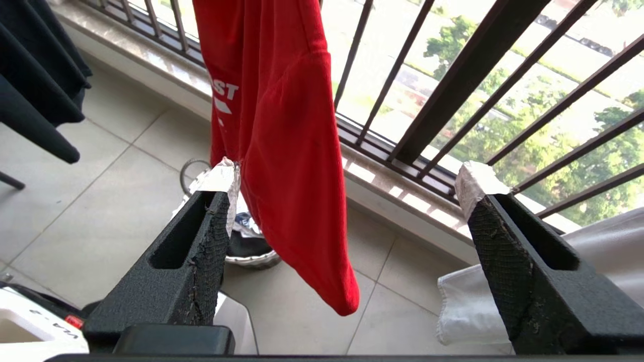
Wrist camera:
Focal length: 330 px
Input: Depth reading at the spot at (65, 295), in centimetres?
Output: roughly 110 cm
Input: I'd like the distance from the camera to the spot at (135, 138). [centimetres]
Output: roughly 144 cm
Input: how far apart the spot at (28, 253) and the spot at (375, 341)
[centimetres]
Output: roughly 130 cm
